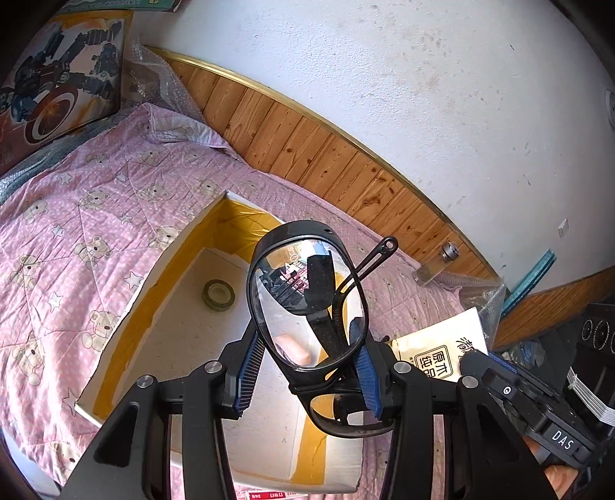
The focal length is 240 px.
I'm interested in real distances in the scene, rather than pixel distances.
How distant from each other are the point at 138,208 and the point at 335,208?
0.570 metres

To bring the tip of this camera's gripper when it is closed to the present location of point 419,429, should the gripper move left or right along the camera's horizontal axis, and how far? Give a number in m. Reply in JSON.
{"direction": "right", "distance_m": 0.032}

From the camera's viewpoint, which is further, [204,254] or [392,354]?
[204,254]

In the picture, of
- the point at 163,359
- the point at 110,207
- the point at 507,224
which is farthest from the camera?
the point at 507,224

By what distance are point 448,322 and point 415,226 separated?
0.723 metres

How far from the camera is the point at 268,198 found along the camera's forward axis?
59.0 cm

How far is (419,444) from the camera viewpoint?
43mm

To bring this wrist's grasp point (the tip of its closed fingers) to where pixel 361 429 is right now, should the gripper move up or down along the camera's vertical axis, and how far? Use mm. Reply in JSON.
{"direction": "down", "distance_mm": 59}

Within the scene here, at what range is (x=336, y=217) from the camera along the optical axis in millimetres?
738

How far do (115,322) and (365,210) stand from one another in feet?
2.380

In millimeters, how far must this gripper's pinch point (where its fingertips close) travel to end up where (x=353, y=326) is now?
34

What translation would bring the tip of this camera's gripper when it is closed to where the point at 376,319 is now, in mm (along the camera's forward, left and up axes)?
(379, -156, -97)

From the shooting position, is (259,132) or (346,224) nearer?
(259,132)

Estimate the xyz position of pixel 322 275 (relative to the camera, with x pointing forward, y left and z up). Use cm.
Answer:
(10.0, -0.6, -0.6)

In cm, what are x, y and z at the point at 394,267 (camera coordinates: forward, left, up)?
(74.3, -28.6, -2.3)

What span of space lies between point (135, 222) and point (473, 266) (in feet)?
3.821

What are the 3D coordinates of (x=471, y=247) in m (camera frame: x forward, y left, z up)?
(0.803, -0.675, 0.057)

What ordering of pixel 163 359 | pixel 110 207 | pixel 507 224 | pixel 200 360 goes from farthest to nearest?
pixel 507 224 > pixel 110 207 > pixel 200 360 > pixel 163 359

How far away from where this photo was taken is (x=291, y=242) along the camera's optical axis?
100 millimetres

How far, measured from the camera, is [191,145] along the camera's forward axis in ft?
1.758

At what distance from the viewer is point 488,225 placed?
73.4 cm

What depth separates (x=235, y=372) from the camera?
76 millimetres

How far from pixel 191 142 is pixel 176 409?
2.217 ft

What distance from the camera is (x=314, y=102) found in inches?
21.46

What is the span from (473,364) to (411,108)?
26.56 inches

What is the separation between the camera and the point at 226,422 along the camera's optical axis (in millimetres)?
219
